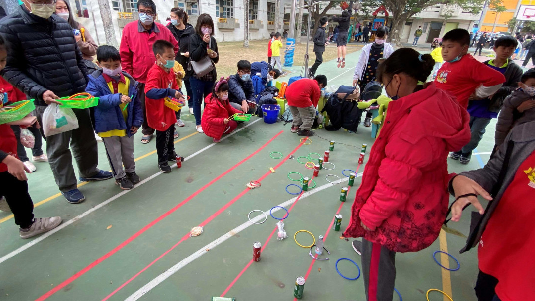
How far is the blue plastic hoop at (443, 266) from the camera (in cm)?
249.9
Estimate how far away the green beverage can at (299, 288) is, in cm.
199.6
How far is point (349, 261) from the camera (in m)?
2.38
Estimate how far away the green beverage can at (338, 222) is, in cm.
270.3
